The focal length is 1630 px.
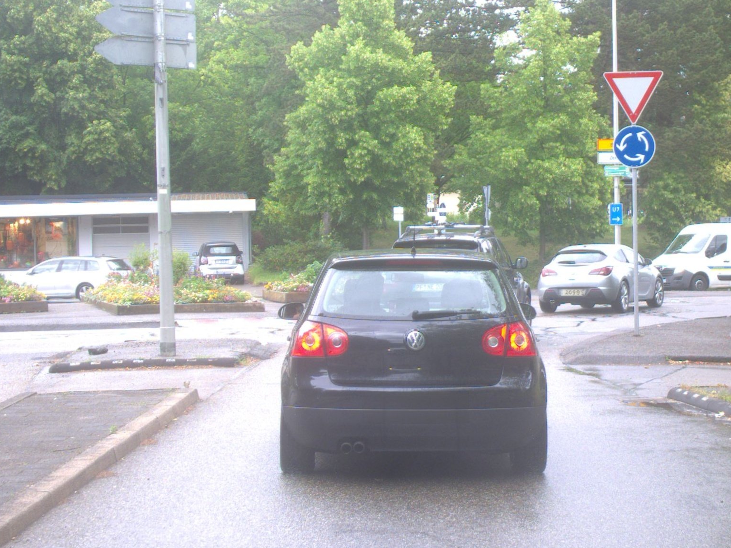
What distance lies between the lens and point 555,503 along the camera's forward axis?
960 cm

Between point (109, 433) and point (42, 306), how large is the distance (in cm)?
2490

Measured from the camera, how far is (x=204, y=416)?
14170 millimetres

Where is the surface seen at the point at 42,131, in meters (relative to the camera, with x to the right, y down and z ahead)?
(-15.59, -6.82, 78.94)

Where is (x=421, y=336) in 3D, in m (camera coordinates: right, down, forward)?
(0.34, 0.38, 9.91)

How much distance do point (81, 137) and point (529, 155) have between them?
2767cm

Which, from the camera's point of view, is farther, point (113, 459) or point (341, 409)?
point (113, 459)

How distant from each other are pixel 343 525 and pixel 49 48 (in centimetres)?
7280

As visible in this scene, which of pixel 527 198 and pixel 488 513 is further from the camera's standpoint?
pixel 527 198

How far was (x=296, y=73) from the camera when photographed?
7016 centimetres

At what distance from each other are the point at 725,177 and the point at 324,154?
695 inches

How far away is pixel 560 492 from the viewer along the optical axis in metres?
10.1

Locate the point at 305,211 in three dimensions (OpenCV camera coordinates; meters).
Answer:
(-2.54, -2.62, 68.72)

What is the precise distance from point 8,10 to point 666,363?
63454mm

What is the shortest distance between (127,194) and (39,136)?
27.9 feet

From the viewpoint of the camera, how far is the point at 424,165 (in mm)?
56826

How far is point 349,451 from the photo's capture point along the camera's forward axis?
10.2 metres

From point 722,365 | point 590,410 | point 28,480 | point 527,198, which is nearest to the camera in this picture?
point 28,480

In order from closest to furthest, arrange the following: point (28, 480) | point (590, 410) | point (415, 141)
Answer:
point (28, 480)
point (590, 410)
point (415, 141)

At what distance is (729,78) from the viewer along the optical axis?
65.2 metres

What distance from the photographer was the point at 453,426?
383 inches

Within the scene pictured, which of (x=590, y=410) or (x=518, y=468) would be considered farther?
(x=590, y=410)

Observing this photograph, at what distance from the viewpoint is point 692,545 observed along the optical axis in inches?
322
